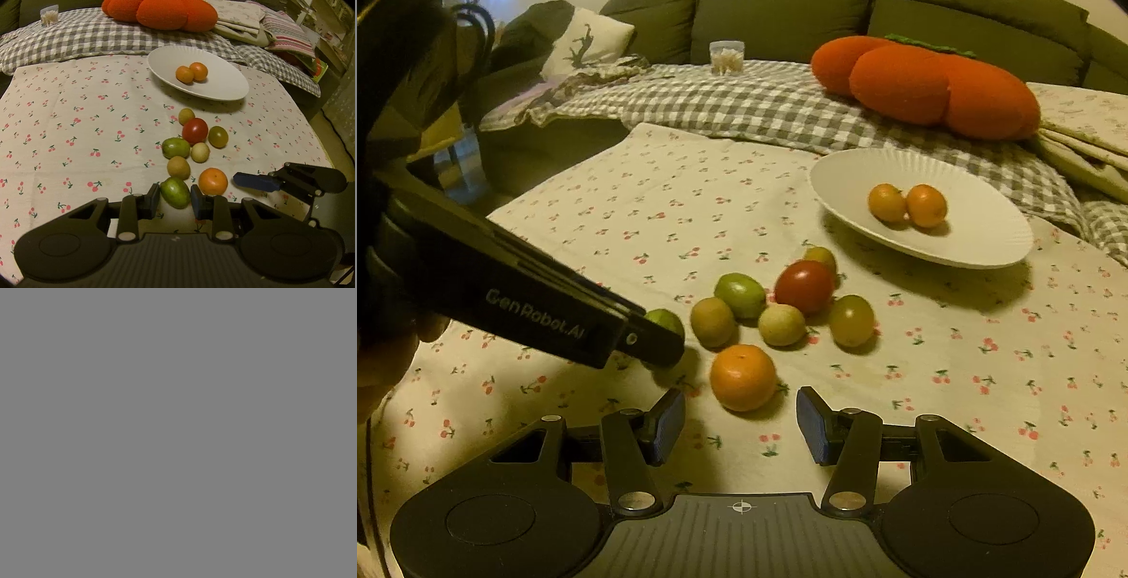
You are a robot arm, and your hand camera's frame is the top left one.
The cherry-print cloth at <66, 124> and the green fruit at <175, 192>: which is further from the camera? the cherry-print cloth
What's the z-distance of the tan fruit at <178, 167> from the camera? ~188 mm
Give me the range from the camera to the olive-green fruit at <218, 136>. ~234 mm
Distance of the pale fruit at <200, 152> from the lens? ~213 mm
